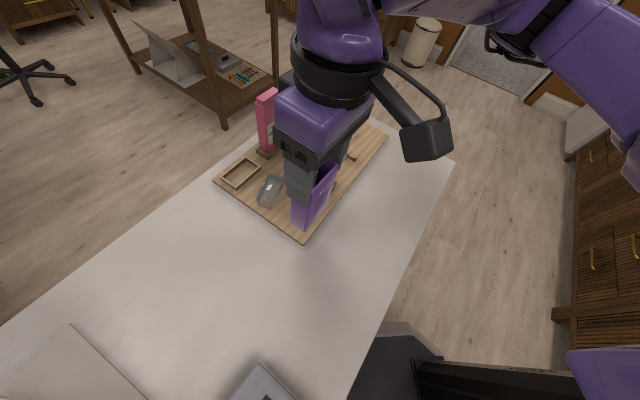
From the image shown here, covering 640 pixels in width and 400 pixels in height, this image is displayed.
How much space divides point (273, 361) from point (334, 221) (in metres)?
0.238

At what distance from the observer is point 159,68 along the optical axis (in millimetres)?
1707

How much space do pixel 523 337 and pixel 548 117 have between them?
2.218 meters

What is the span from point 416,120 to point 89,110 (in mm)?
2242

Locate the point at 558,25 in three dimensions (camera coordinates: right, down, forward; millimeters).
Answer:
(264, -194, 263)

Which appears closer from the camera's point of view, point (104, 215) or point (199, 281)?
point (199, 281)

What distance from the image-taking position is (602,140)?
171.2 centimetres

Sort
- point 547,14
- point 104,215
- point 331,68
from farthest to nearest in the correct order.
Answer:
point 104,215 > point 547,14 > point 331,68

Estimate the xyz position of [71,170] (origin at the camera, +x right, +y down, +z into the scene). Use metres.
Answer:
(-1.418, -0.168, 1.353)

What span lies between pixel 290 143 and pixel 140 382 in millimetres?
353

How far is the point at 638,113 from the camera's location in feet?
0.663

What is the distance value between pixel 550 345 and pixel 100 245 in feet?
7.524

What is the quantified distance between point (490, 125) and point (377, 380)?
2255 mm

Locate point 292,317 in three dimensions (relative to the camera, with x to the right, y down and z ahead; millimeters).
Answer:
(-41, 176, 356)

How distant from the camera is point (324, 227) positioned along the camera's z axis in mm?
441

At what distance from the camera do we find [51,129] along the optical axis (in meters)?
1.482

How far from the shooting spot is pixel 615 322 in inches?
39.40

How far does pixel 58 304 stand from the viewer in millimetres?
326

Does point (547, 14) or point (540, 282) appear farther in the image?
point (540, 282)

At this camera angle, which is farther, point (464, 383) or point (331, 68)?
point (464, 383)

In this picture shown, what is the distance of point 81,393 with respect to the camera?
281 millimetres

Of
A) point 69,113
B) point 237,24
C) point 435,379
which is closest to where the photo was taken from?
point 435,379

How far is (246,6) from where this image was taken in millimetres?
2709
